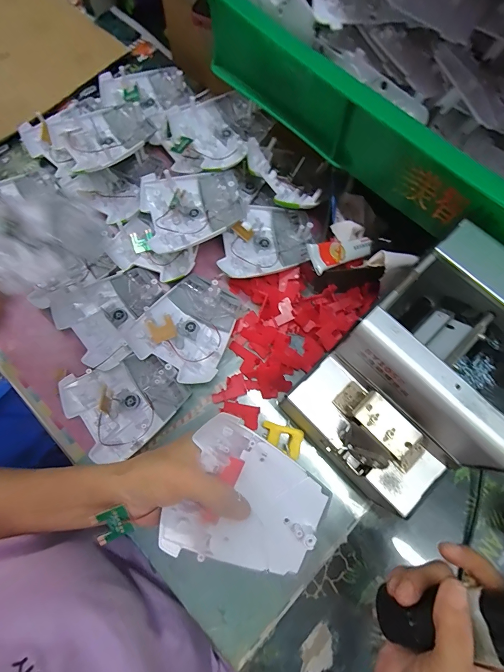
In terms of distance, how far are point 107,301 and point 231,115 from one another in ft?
0.878

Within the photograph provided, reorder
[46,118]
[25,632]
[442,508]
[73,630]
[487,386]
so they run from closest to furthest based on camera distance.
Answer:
[25,632], [73,630], [487,386], [442,508], [46,118]

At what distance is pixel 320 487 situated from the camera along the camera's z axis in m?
0.244

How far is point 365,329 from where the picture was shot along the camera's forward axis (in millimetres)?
219

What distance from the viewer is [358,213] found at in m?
0.362

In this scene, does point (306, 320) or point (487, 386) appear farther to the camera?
point (306, 320)

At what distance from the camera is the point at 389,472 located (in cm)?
25.4

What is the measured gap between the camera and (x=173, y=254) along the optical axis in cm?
36.8

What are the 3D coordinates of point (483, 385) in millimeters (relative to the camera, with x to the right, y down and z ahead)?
(195, 42, 282)

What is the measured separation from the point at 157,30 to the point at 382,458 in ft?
2.384

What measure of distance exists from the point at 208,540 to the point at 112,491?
78mm

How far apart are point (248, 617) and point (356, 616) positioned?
0.315 feet

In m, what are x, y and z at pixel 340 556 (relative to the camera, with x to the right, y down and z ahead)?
(0.081, 0.203, 0.308)

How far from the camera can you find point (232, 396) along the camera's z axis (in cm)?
34.3

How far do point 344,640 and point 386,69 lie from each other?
465 millimetres

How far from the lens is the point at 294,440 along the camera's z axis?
32.2cm

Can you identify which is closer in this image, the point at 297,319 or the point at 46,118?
the point at 297,319

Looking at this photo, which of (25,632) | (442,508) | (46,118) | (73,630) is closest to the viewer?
(25,632)

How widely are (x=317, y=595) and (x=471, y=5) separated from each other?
18.63 inches

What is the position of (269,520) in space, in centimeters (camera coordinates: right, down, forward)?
(1.3, 13.3, 24.3)

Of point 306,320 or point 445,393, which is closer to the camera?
point 445,393

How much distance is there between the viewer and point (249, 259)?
1.232 ft

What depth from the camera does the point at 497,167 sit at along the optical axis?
0.262 m
